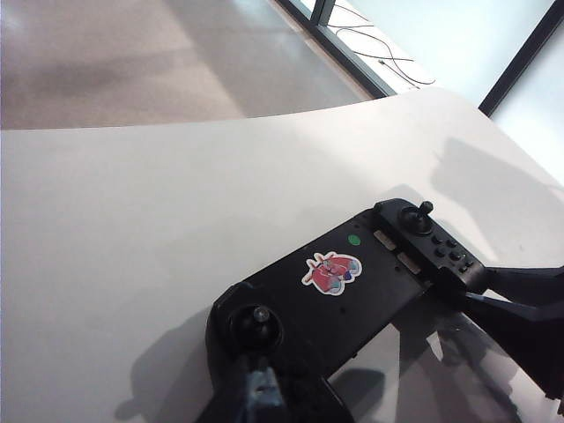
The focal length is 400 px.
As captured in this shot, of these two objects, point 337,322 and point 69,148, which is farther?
point 69,148

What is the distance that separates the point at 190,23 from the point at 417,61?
43.25 inches

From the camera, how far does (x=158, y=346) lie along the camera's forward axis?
0.25m

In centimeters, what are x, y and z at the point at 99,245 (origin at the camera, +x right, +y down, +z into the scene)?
(-13.6, 2.4, 28.8)

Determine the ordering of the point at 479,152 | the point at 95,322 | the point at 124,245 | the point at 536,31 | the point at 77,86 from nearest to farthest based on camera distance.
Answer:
1. the point at 95,322
2. the point at 124,245
3. the point at 479,152
4. the point at 536,31
5. the point at 77,86

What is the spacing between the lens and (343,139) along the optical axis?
464mm

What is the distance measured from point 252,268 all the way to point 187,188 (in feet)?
0.31

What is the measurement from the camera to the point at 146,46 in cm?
173.6

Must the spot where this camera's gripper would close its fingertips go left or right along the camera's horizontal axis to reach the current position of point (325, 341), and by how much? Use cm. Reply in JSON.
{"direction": "right", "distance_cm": 3.2}

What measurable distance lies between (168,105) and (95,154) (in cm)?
125.8

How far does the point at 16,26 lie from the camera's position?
61.95 inches

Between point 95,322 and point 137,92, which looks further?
point 137,92

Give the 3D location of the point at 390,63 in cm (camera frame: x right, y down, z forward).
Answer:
(50.0, -73.4, 198.3)

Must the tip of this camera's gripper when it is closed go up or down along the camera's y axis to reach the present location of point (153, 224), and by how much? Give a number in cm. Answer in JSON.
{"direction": "up", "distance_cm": 2.9}

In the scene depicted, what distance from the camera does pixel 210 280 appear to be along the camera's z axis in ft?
0.97

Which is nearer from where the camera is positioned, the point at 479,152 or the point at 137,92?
the point at 479,152

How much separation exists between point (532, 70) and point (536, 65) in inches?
0.70

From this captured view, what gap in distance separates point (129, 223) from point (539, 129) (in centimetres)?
138.6

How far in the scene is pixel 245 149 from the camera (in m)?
0.41

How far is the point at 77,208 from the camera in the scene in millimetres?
301

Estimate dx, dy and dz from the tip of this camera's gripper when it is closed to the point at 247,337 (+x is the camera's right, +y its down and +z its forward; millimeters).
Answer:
(-15, 34, 135)

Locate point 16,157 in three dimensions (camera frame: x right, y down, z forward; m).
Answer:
(-0.214, -0.043, 0.315)

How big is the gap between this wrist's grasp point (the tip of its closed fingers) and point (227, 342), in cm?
14.3

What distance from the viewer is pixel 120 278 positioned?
276mm

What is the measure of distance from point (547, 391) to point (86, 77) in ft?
5.43

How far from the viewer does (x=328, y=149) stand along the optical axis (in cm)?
44.4

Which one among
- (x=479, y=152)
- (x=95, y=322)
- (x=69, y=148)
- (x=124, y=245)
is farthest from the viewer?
(x=479, y=152)
